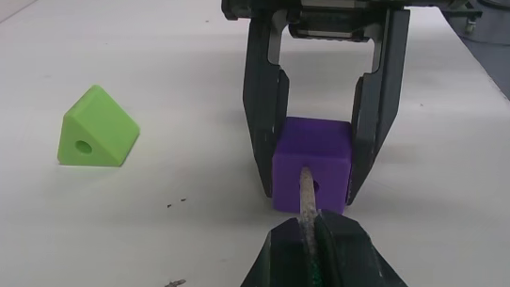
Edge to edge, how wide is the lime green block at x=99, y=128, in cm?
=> 3.2
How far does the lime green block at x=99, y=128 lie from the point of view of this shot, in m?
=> 0.171
